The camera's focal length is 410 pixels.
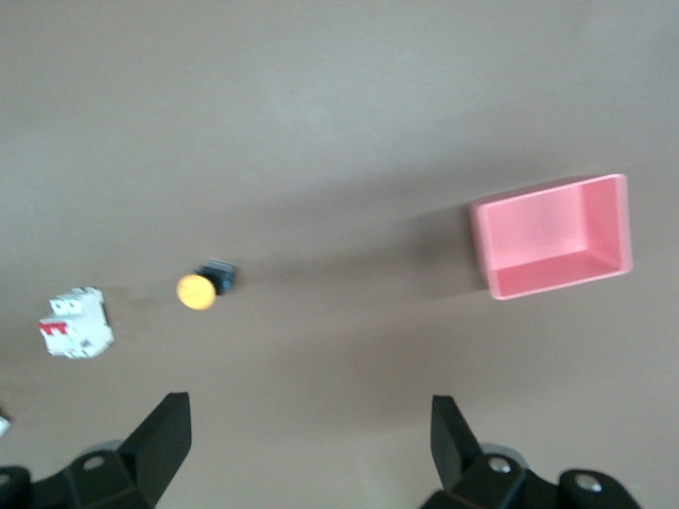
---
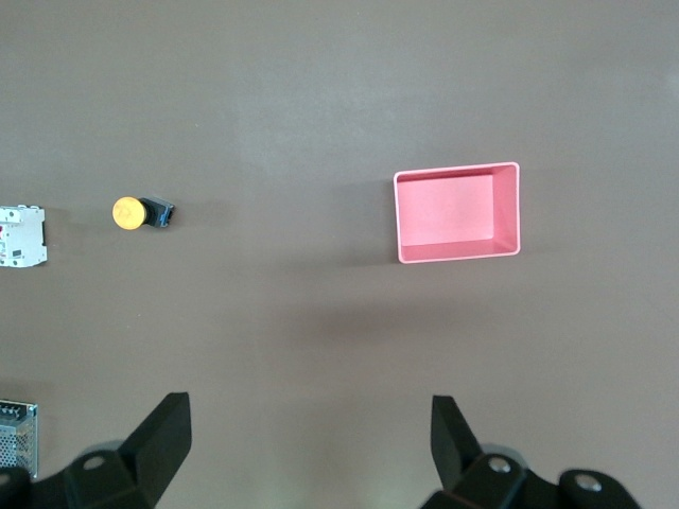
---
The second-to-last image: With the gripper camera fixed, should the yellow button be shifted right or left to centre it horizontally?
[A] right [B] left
A
